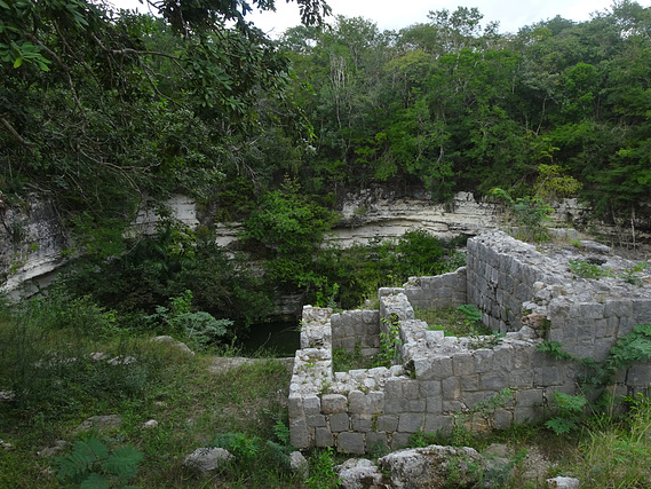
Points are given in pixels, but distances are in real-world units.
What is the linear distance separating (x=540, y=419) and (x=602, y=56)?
59.9ft

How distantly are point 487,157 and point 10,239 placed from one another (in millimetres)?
16308

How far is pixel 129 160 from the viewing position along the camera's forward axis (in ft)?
18.0

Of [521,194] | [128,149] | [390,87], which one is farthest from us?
[390,87]

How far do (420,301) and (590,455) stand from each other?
4.40m

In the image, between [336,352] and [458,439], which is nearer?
[458,439]

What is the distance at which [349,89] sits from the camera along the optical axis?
54.5ft

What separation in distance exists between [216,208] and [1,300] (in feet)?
31.3

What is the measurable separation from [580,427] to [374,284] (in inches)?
428

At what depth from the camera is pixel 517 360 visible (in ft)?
13.9

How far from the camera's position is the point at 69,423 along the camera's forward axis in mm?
4399

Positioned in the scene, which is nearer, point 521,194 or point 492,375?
point 492,375

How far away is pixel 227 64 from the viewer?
11.8ft

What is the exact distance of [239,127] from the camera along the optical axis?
4115 mm

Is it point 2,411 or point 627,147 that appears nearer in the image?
point 2,411

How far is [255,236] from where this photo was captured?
1604cm

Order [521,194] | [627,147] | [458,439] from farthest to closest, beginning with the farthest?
[521,194], [627,147], [458,439]

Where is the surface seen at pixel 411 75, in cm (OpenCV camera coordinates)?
(391, -769, 1774)

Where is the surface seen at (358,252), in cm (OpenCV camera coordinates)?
(141, 34, 1649)

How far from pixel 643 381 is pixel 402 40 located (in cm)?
2096

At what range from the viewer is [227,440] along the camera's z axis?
4.00 m

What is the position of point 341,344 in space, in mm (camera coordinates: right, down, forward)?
(275, 1674, 6616)

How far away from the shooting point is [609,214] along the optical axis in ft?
45.2
